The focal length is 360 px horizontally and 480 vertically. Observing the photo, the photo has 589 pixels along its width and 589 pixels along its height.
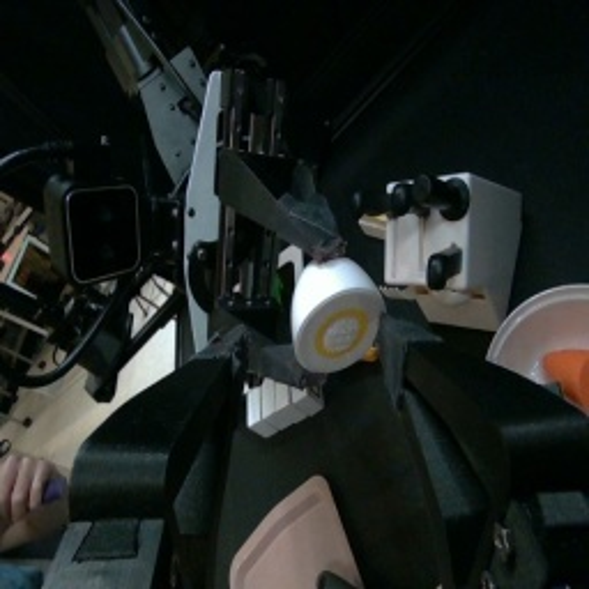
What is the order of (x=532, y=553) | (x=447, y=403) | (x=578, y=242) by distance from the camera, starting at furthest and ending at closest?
(x=578, y=242) > (x=447, y=403) > (x=532, y=553)

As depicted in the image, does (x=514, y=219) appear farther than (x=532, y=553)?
Yes

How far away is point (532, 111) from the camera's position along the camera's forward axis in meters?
0.461

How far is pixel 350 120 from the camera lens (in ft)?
2.479

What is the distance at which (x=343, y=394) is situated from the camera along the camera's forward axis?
47.2 cm

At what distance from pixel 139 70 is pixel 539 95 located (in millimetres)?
493

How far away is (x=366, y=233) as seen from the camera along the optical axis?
567mm

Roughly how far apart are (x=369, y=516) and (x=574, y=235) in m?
0.302

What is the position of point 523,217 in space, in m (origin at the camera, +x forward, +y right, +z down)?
(0.407, 0.261, -0.067)

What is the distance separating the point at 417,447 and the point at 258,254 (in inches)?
6.17

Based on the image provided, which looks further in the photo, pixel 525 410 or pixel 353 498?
pixel 353 498

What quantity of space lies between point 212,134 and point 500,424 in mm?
217

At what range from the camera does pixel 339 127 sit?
770mm

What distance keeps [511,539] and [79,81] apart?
87.3 centimetres

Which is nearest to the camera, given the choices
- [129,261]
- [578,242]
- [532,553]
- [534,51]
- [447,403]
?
[532,553]

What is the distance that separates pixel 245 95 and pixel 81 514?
0.670 feet

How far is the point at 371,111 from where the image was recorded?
2.363 feet

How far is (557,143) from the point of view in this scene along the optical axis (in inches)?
16.46

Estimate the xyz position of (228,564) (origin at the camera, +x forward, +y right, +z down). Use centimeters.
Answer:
(47.8, -8.7, 26.9)

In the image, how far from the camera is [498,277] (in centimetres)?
33.5

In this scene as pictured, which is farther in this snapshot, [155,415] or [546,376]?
[546,376]

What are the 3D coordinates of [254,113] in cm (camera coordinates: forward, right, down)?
(23.8, -2.6, -9.0)

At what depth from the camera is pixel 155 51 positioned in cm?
38.2
